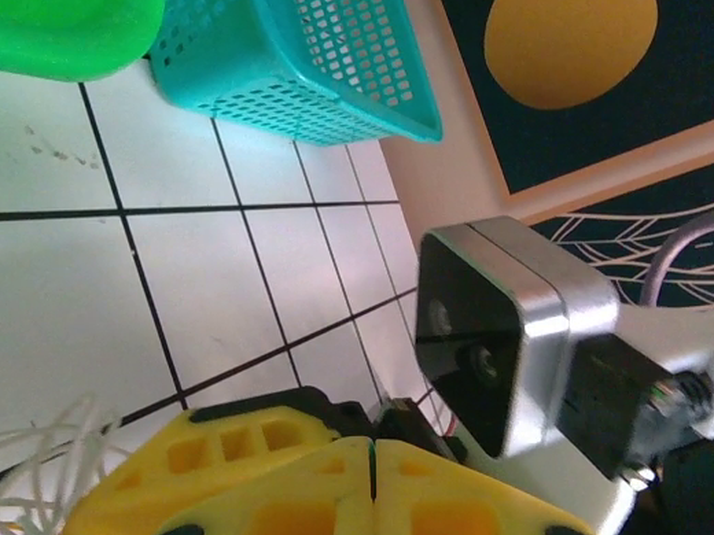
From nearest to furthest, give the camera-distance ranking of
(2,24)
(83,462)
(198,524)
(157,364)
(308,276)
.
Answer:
(198,524), (2,24), (83,462), (157,364), (308,276)

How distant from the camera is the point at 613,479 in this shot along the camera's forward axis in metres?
0.098

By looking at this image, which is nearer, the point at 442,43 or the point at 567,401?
the point at 567,401

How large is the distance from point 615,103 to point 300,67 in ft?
1.488

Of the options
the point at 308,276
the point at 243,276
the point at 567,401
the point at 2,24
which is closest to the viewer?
the point at 567,401

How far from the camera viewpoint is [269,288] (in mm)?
371

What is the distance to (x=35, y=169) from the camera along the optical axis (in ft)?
0.806

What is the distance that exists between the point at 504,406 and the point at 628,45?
601mm

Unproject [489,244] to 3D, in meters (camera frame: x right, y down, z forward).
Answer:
(0.028, -0.005, 0.116)

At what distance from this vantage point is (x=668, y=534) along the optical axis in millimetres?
153

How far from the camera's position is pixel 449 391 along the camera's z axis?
126 mm

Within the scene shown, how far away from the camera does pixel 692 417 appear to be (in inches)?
3.83

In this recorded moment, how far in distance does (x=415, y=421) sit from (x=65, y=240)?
0.186 meters

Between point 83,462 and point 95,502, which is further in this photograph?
point 83,462

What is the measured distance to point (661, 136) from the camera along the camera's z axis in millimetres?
575

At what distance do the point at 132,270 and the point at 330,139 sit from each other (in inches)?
9.08

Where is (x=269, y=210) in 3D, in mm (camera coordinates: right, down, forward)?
(-64, -42, 399)

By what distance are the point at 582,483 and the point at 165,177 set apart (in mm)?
274

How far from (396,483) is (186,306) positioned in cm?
24.7

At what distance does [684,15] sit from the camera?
553 mm

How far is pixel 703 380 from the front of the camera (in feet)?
0.334

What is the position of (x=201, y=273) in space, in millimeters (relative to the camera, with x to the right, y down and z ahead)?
(-92, 4, 319)

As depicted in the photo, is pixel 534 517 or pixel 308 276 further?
pixel 308 276
